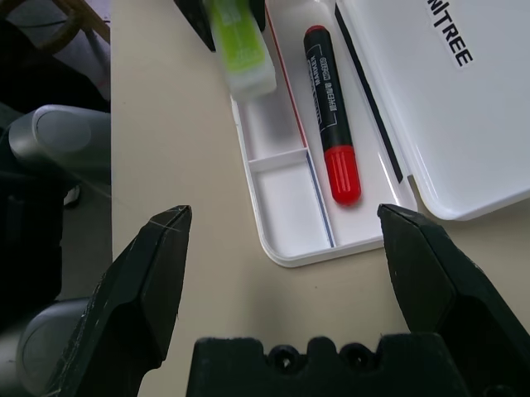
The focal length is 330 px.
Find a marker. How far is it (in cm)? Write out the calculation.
Location: (330, 112)
Endpoints: (318, 118), (344, 113)
Span in the image = sqrt((344 - 318)^2 + (118 - 113)^2) = 26 px
Actual span ≈ 1.6 cm
Distance from the camera = focal length * actual span / span in the image = 330 * 1.6 / 26 = 20.3 cm
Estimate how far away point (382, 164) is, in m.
0.191
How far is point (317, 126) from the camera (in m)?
0.206
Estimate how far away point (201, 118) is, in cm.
22.3
